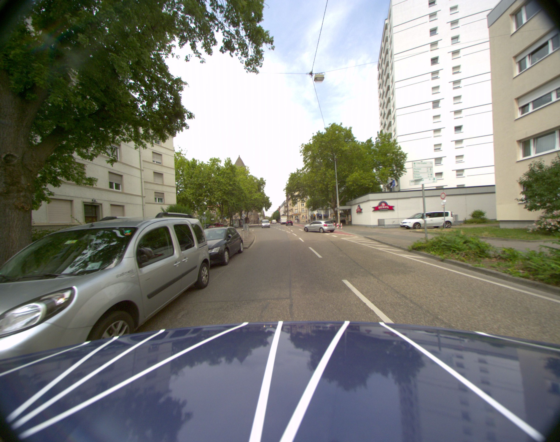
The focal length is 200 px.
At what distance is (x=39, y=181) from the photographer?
20.6 feet

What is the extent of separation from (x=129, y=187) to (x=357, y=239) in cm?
2287

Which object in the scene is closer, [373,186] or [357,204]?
[357,204]

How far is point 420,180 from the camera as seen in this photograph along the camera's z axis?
8.62 m

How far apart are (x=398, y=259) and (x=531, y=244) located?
6.12m

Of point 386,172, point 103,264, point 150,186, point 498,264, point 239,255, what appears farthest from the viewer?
point 386,172

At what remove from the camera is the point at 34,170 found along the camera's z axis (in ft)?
18.3

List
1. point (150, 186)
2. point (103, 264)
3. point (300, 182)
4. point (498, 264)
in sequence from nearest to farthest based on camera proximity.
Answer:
point (103, 264) → point (498, 264) → point (150, 186) → point (300, 182)

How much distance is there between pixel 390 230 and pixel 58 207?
29.8 meters

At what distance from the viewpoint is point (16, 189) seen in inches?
202

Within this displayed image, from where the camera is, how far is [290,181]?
46.6m

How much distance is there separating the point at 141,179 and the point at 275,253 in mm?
20522

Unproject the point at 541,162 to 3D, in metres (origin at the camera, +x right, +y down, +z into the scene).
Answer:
(15.42, -3.59, 11.65)

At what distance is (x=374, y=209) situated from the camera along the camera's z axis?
2489 cm

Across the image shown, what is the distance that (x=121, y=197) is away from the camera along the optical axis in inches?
755

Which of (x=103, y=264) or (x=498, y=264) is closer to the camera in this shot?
(x=103, y=264)

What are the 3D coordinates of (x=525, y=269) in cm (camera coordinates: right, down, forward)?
(592, 113, 476)

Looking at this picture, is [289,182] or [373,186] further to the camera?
[289,182]

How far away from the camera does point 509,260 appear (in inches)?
231

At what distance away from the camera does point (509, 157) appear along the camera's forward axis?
526 inches

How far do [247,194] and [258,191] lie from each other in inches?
666

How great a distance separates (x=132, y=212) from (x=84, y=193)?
5020 mm

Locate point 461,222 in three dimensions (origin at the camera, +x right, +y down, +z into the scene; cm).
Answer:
(2212, -12, 2406)
